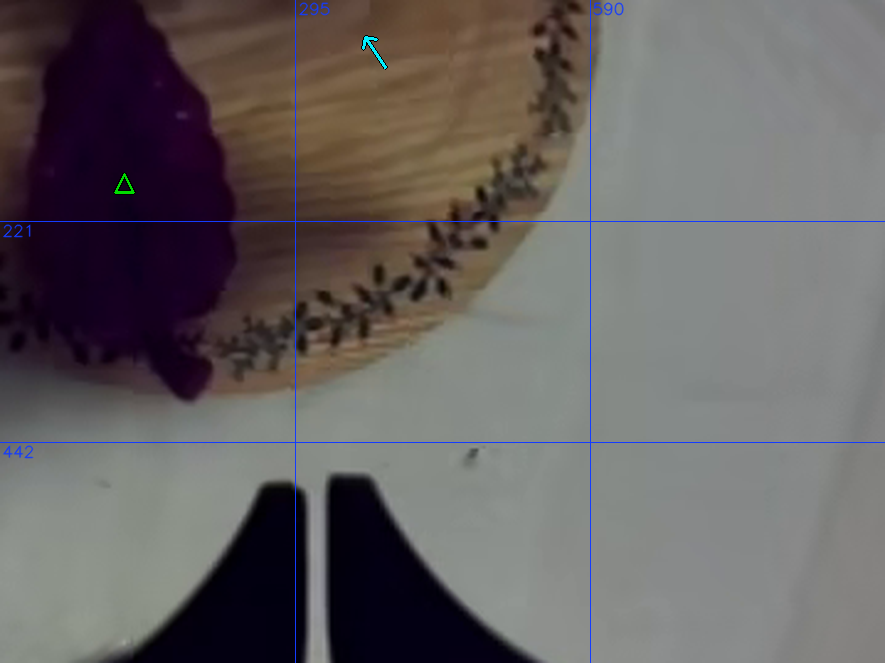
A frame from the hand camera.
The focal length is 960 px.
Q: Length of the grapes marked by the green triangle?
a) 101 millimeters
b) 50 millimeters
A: a) 101 millimeters
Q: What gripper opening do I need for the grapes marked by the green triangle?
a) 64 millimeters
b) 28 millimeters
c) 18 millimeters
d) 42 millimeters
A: a) 64 millimeters
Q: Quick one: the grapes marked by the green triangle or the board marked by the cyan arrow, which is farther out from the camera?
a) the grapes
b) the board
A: b) the board
